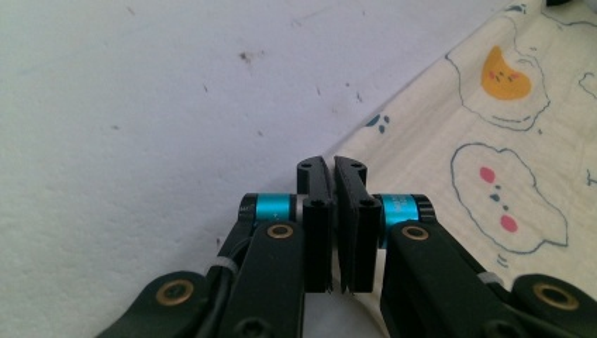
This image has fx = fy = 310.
Which one is deeper in the image, the point at (523, 38) or the point at (168, 89)?
Answer:
the point at (523, 38)
Which one is deeper in the image, the point at (96, 20) or the point at (261, 16)?
Answer:
the point at (261, 16)
Which one is deeper in the image, the point at (107, 35) or the point at (309, 33)?
Answer:
the point at (309, 33)
What's the distance between the point at (378, 89) and the point at (107, 35) in inches?
Answer:
5 inches
